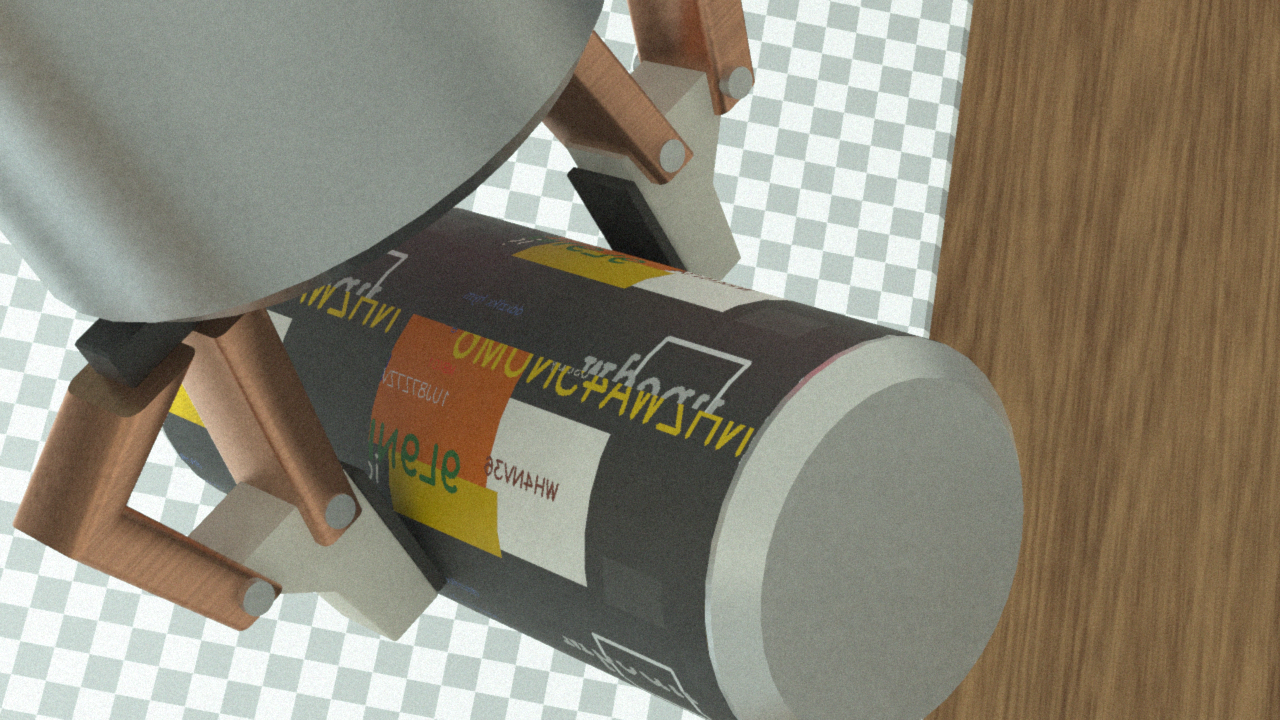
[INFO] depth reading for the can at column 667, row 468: 291 mm.
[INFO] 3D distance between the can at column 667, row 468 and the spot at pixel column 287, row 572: 55 mm.
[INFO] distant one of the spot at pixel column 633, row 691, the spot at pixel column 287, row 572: The spot at pixel column 633, row 691.
